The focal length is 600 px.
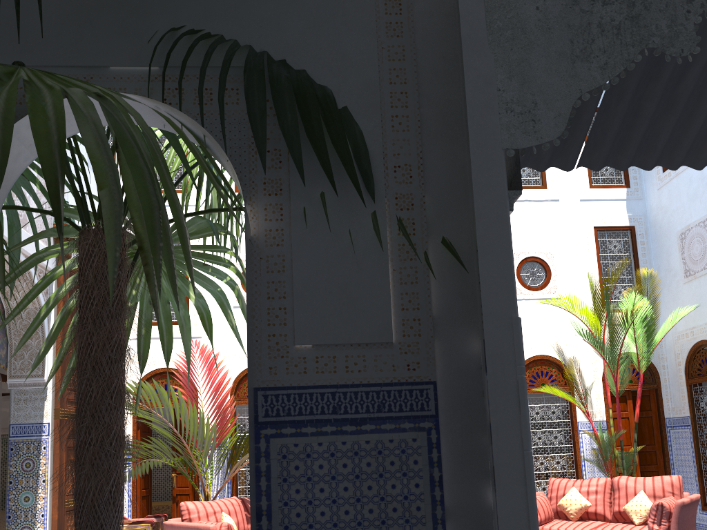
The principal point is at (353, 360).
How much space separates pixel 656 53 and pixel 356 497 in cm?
130

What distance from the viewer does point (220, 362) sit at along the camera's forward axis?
552 cm

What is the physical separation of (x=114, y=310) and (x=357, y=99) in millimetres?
992

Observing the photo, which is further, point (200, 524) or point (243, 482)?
point (243, 482)

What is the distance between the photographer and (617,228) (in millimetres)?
6689

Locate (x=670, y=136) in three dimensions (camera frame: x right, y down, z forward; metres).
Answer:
(1.26, -0.89, 2.41)

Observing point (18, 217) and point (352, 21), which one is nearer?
point (352, 21)

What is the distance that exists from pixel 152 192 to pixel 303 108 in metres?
0.57

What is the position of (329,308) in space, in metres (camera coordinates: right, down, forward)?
(-0.06, -0.14, 1.58)

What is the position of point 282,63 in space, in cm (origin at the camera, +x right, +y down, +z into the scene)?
(-19, -81, 165)

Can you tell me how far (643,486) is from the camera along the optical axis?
4.91m

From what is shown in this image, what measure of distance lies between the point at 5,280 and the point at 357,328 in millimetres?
1603

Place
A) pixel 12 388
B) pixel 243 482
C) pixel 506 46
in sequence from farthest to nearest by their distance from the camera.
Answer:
1. pixel 243 482
2. pixel 12 388
3. pixel 506 46

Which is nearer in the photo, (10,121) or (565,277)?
(10,121)

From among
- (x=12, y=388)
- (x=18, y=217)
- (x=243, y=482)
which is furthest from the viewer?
(x=243, y=482)

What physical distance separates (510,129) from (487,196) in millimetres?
174

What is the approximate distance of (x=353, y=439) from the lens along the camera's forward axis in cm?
154

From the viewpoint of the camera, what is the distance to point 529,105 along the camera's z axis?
4.59 feet

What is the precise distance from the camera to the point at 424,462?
1.55 m

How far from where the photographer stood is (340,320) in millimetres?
1577

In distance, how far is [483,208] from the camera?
1.35 meters

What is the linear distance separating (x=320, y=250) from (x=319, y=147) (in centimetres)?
26

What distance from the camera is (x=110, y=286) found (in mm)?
1117
